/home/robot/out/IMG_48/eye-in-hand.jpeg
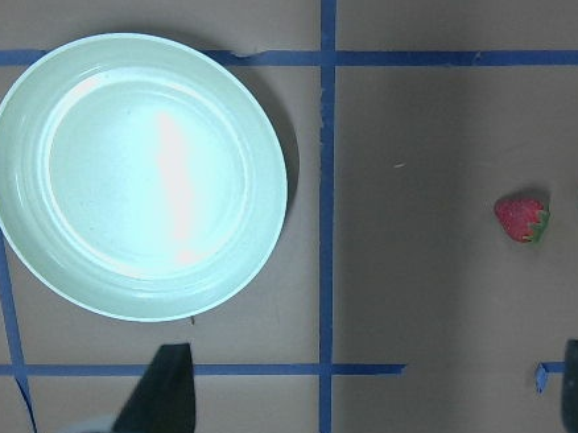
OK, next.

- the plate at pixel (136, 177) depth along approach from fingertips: 27.2 centimetres
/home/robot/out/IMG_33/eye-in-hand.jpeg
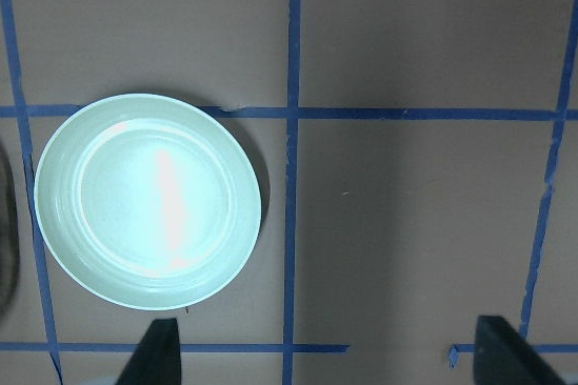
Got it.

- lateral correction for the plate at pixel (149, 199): Left
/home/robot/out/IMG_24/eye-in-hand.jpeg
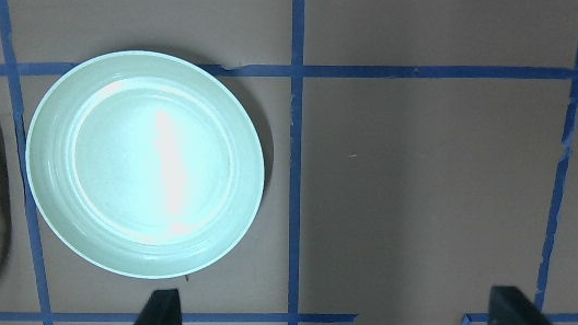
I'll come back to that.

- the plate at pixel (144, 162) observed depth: 44.7 centimetres
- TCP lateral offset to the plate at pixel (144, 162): Left 15.0 centimetres
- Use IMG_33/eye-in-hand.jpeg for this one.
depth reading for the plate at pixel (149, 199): 45.2 centimetres
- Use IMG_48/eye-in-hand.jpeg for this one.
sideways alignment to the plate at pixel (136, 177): Left 15.4 centimetres
